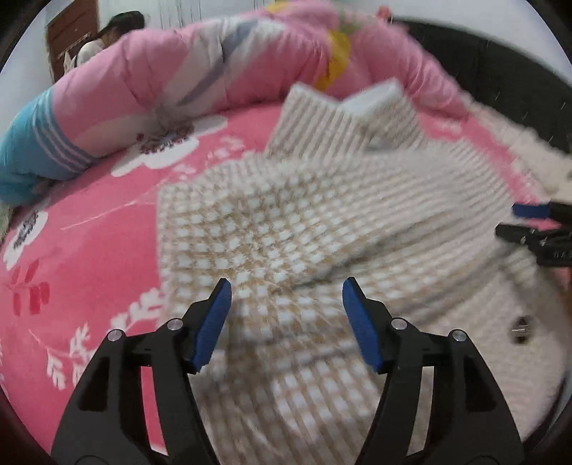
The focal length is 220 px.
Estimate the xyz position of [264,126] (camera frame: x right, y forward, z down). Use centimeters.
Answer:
(-4.1, 35.4, -18.0)

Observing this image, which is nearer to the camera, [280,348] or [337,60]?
[280,348]

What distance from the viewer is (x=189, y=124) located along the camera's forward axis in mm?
401

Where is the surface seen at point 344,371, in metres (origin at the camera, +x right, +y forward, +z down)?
(0.031, 0.097, 0.076)

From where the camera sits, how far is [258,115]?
390 millimetres

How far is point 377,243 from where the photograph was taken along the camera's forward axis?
0.463ft

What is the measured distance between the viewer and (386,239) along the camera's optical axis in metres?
0.14

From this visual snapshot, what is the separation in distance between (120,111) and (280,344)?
18.44 inches

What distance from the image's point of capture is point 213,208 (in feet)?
0.54

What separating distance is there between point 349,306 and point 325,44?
486mm

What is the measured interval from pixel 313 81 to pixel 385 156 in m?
0.31

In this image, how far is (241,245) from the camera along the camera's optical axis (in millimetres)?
153

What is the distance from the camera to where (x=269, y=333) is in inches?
4.48

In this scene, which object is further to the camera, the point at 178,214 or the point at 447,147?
the point at 447,147

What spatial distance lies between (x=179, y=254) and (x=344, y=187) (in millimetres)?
141

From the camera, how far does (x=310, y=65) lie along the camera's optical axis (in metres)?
0.37

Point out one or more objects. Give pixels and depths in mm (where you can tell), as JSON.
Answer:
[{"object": "rolled quilt", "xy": [150, 82], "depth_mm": 282}, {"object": "pink bed sheet", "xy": [89, 250]}]

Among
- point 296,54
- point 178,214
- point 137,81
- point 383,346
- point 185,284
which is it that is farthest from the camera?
point 296,54
